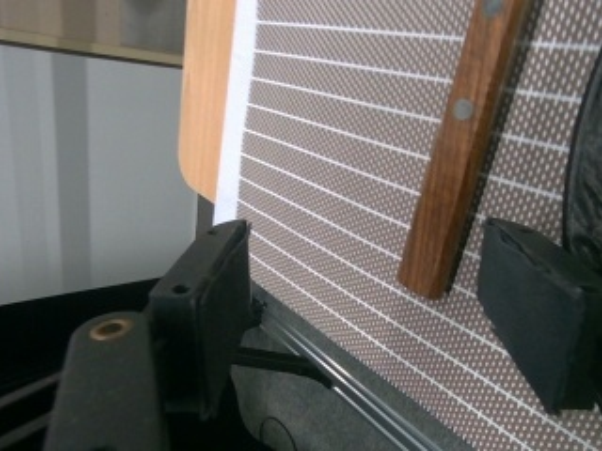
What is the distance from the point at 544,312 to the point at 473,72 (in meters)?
0.07

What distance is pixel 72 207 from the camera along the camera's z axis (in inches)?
44.68

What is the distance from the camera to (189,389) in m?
0.07

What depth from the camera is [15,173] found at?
103.7 cm

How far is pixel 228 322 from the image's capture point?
88 mm

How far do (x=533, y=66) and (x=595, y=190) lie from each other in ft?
0.15

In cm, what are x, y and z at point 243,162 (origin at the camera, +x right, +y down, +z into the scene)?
(-3.0, -3.3, 21.8)

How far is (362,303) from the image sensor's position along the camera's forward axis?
169 millimetres

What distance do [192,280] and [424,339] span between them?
100 mm

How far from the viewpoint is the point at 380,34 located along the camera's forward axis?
14.5 cm

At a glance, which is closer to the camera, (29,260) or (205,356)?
(205,356)

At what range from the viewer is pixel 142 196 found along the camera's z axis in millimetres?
1229

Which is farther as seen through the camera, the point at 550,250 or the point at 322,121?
the point at 322,121

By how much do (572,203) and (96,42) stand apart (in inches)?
48.70

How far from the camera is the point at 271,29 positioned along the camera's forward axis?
187mm

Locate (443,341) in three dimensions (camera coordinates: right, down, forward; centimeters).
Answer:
(5.0, 4.1, 14.1)

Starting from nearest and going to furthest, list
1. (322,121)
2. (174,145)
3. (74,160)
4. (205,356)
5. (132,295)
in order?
(205,356), (322,121), (132,295), (74,160), (174,145)
